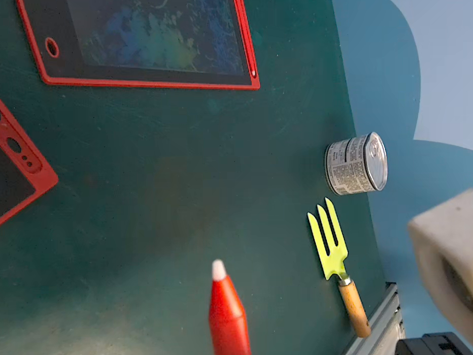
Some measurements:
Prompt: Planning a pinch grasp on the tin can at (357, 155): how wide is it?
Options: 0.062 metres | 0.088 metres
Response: 0.088 metres

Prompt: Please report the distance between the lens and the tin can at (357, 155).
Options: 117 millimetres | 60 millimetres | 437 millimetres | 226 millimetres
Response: 437 millimetres

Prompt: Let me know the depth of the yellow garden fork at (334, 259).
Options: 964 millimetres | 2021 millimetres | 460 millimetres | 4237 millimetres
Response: 460 millimetres

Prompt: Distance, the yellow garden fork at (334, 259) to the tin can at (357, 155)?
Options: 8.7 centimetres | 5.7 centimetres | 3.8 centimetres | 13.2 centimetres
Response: 13.2 centimetres

